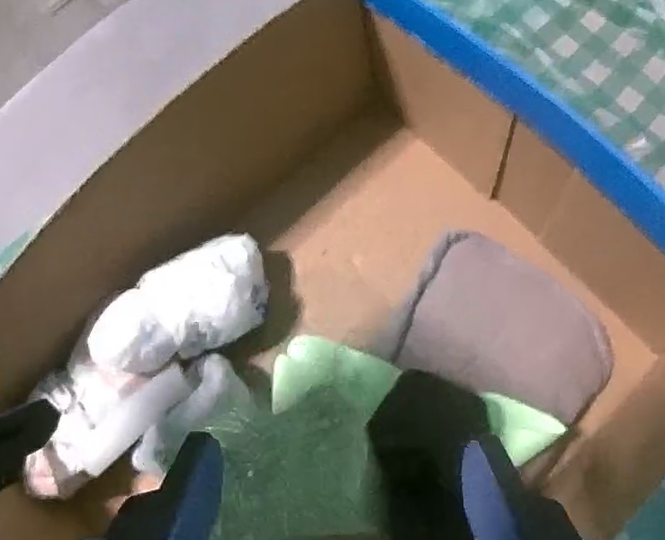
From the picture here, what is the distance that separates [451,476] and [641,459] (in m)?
0.071

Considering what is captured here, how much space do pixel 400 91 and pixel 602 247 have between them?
5.17 inches

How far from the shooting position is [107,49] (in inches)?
14.47

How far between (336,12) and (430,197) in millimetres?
113

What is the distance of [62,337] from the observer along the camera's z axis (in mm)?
259

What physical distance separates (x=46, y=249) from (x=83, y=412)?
0.088 m

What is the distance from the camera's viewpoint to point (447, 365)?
24.3 cm

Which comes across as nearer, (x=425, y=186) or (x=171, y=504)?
(x=171, y=504)

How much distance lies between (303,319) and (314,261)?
32mm

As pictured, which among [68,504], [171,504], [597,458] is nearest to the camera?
[171,504]

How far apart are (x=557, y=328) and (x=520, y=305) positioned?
0.021 meters

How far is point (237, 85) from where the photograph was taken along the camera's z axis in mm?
230

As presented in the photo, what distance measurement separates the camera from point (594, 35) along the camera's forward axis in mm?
685

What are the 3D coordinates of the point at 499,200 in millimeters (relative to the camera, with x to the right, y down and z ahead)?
(89, -38, 287)

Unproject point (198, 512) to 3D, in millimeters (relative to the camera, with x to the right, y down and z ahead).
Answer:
(-26, 45, 96)

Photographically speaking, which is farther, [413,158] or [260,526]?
[413,158]

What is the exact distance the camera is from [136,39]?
1.202 feet

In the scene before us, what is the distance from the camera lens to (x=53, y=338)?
0.832 feet

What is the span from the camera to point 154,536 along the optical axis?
80mm

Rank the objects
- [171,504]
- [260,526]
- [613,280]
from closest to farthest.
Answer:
[171,504] → [260,526] → [613,280]

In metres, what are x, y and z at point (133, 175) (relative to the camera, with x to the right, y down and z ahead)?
(-0.084, -0.041, 0.223)

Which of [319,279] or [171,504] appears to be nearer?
[171,504]

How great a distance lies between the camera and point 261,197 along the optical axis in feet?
1.017
